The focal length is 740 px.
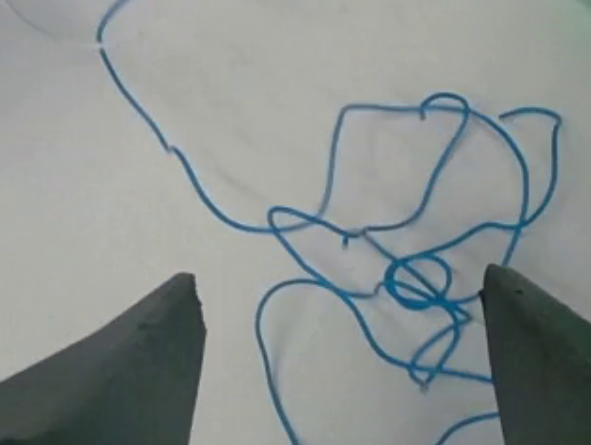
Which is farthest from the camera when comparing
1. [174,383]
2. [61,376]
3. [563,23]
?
[563,23]

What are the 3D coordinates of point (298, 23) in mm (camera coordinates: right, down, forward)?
(2, -91, 333)

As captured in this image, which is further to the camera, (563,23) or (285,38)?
(285,38)

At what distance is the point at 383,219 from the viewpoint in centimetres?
28.3

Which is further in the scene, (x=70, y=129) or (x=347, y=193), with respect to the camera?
(x=70, y=129)

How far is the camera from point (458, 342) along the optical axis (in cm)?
25.4

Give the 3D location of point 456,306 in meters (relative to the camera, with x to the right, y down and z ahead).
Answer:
(0.057, 0.030, 0.259)

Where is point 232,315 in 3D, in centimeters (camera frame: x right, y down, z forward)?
(-2.5, 3.7, 29.9)

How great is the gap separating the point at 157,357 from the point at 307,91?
218 millimetres

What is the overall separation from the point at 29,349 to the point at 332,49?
0.191 metres

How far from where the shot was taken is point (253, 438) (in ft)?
0.911

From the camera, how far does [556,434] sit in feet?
0.330

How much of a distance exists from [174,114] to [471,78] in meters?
0.142

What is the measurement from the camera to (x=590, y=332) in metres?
0.105

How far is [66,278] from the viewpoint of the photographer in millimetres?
346

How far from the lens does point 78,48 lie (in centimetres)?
39.6

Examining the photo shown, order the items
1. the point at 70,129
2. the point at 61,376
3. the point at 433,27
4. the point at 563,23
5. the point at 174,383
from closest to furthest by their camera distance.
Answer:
the point at 61,376
the point at 174,383
the point at 563,23
the point at 433,27
the point at 70,129

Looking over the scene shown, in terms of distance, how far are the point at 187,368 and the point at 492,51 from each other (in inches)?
7.90

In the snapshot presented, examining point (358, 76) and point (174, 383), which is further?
point (358, 76)

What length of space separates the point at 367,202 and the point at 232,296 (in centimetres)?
6.7

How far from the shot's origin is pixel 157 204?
33.6 centimetres

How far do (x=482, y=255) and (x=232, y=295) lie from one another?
103 millimetres

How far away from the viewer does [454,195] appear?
0.893 ft
